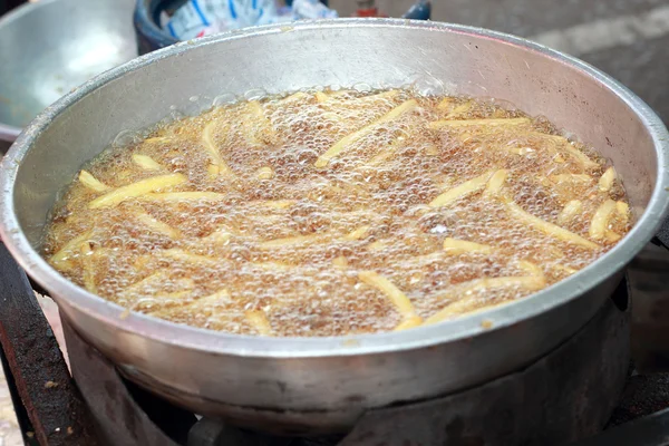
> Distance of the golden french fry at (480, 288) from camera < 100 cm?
yes
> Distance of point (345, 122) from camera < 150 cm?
yes
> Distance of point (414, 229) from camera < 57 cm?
no
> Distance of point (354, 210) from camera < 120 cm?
yes
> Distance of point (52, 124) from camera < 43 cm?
no
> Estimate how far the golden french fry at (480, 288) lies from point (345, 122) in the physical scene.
9.9 in
